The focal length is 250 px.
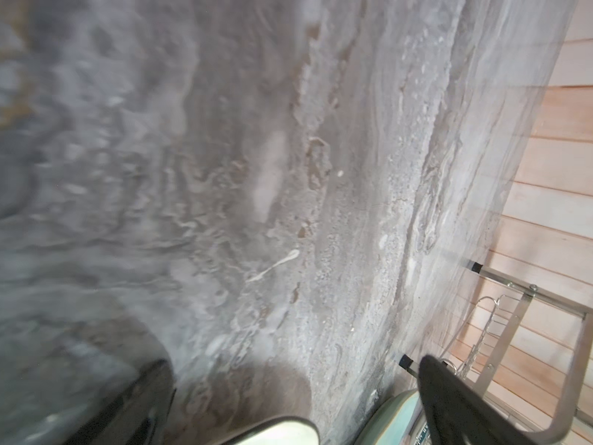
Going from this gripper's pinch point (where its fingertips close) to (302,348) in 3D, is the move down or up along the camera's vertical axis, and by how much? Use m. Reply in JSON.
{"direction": "down", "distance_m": 0.021}

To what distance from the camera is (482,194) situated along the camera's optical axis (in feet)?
1.023

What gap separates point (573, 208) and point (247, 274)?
0.536 meters

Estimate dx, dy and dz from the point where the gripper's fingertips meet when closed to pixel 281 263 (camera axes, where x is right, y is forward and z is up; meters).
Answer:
(-0.006, 0.023, 0.034)

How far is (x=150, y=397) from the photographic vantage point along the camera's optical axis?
0.259ft

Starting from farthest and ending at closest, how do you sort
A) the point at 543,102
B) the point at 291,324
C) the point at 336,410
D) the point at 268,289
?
the point at 543,102 > the point at 336,410 > the point at 291,324 > the point at 268,289

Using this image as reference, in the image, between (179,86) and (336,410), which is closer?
(179,86)

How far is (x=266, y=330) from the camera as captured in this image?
4.96 inches

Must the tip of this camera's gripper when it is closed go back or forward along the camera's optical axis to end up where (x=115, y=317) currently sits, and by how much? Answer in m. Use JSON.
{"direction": "back", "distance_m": 0.017}

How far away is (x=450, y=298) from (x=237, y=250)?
417mm

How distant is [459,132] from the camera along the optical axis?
0.203 m

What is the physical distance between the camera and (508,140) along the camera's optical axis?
0.308 metres

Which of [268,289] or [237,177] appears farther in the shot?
[268,289]

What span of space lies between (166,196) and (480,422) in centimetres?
10.4

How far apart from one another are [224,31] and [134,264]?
70 mm

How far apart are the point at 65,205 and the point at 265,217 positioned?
0.200 ft

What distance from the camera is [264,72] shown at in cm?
8.3

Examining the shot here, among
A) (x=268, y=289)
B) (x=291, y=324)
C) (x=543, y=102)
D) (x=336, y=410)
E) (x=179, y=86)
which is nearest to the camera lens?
(x=179, y=86)

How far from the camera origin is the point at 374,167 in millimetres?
142

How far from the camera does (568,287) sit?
43.9cm

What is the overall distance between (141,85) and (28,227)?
0.136 ft

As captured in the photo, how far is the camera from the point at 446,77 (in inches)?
6.34

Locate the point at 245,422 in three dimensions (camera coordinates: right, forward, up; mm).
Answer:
(-29, 140, -107)

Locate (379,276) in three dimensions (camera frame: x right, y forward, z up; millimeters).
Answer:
(64, 194, -39)

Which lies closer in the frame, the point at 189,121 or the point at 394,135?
the point at 189,121

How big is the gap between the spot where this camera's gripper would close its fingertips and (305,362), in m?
0.075

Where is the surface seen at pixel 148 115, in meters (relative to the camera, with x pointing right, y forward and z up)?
(-0.039, 0.067, 0.027)
